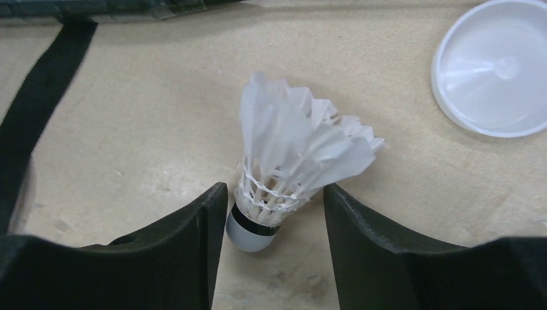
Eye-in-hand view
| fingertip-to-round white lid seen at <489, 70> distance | 12.4 cm. |
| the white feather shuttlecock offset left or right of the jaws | 1.6 cm right. |
